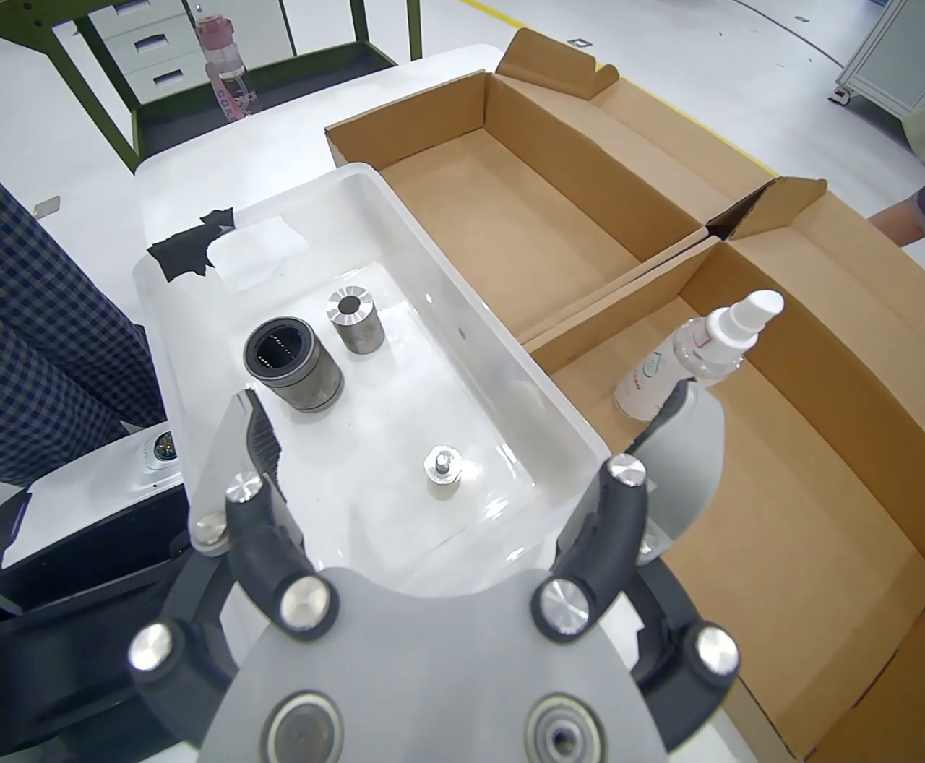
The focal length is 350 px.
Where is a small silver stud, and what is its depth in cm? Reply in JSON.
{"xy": [444, 465], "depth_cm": 21.9}
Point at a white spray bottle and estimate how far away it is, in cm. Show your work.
Position in the image: (679, 356)
Endpoints: (684, 324), (716, 383)
Size in the image = √((716 − 684)² + (383 − 324)²) = 67 px
True size ≈ 3.9 cm
Depth = focal length × true size / size in the image = 350 × 3.9 / 67 = 20.4 cm
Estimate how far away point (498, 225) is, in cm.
36.7
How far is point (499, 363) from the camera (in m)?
0.221
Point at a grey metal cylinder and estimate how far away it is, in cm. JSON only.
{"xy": [354, 319], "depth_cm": 26.9}
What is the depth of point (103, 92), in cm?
172.0
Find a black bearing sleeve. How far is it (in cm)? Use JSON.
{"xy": [294, 365], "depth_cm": 23.2}
